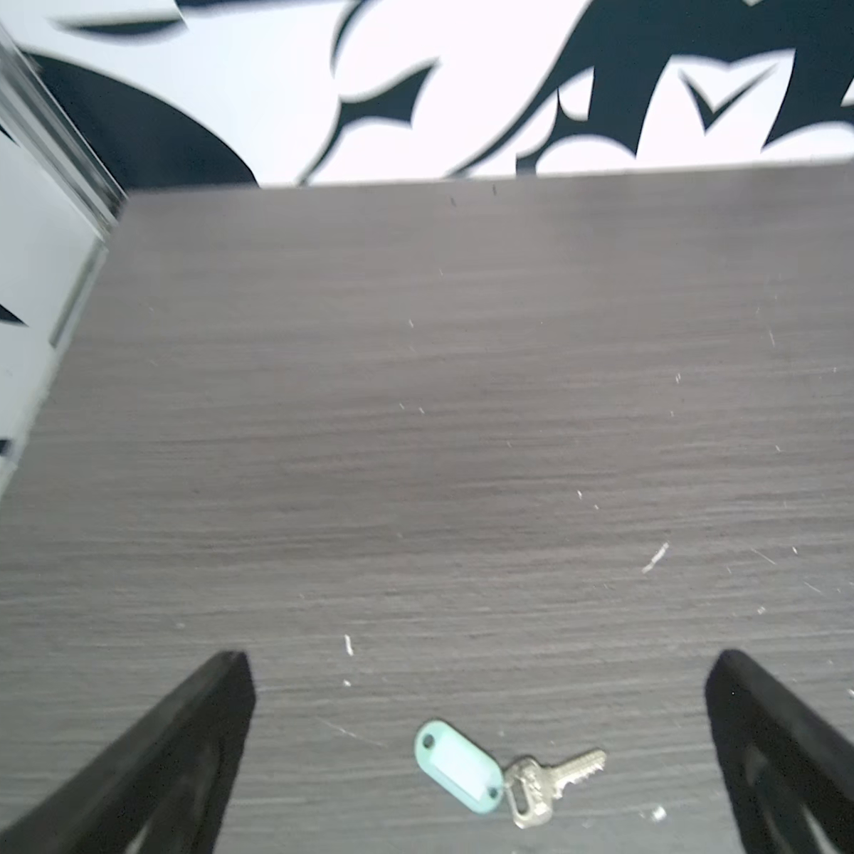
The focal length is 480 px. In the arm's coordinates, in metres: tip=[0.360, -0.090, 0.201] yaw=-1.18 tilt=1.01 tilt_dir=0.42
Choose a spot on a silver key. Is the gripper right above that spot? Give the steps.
Silver key: at (529, 781)
Where the gripper would land: (482, 705)
Offset right in the picture ≈ 0.024 m
Offset up in the picture ≈ -0.031 m
Picture right, in the arm's axes = (cos(yaw), sin(yaw)) = (cos(-1.18), sin(-1.18)) = (0.381, -0.925)
Picture up, in the arm's axes = (-sin(yaw), cos(yaw)) = (0.925, 0.381)
Move = offset right * picture right + offset up * picture up = 0.024 * (0.381, -0.925) + (-0.031) * (0.925, 0.381) = (-0.020, -0.034) m
New position = tip + move = (0.360, -0.090) + (-0.020, -0.034) = (0.340, -0.124) m
Length of the move = sqrt((-0.020)^2 + (-0.034)^2) = 0.039 m
Lined up (within 0.02 m)? 0.039 >= 0.02, so no
